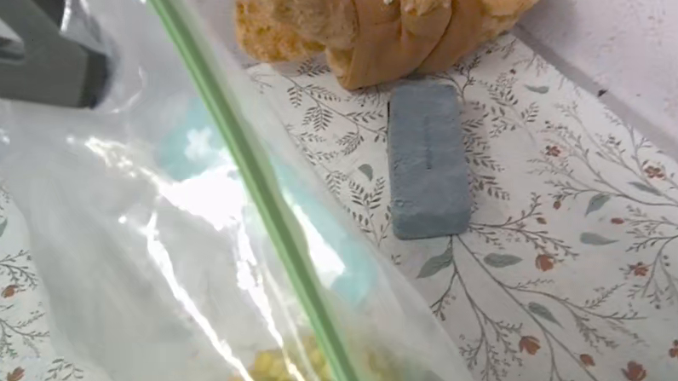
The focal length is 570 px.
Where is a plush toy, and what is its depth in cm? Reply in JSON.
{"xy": [389, 25], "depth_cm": 55.1}
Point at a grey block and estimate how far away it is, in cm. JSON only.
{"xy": [423, 113], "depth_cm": 54.0}
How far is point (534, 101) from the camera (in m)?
0.60
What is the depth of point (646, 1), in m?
0.55
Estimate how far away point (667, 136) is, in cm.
58.5
